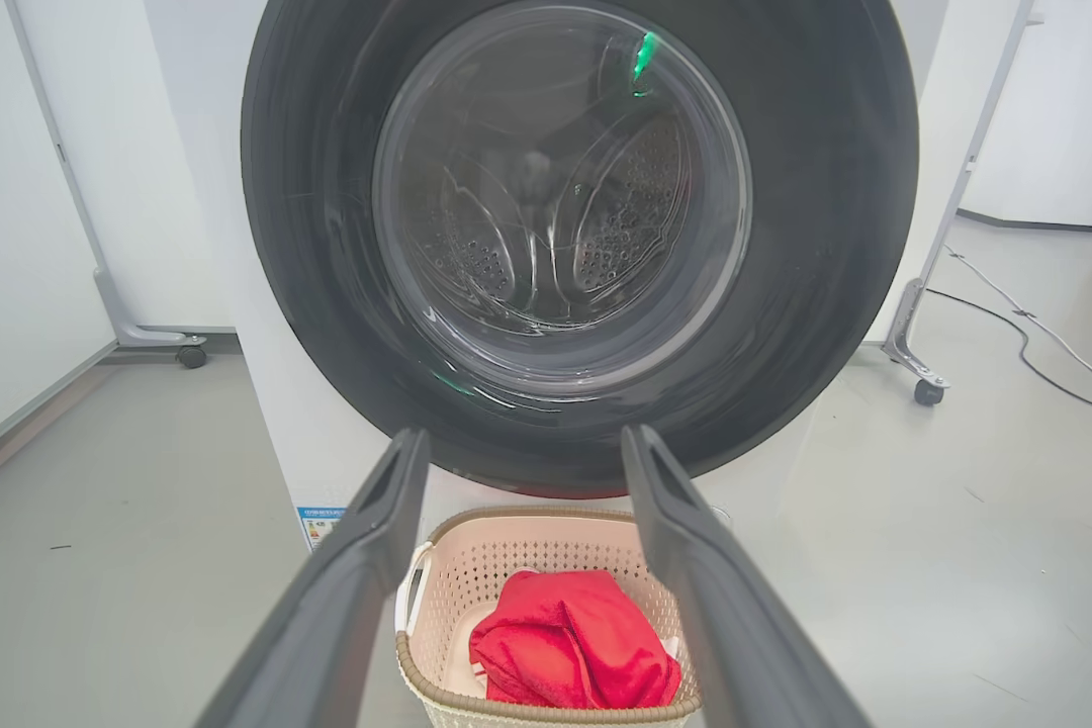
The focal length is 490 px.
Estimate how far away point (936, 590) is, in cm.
58.7
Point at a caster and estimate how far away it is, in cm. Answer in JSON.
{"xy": [928, 392], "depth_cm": 95.9}
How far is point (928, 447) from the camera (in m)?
0.841
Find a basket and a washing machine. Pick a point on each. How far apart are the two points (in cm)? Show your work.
Basket: pixel (492, 542), depth ≈ 52.4 cm
Washing machine: pixel (555, 200), depth ≈ 41.9 cm
Gap across the image ≈ 33.5 cm
Depth gap = 52.4 - 41.9 = 10.5 cm
Distance = √(gap across the image² + depth gap²) = √(33.5² + 10.5²) = 35.1 cm
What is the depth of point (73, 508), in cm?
68.0
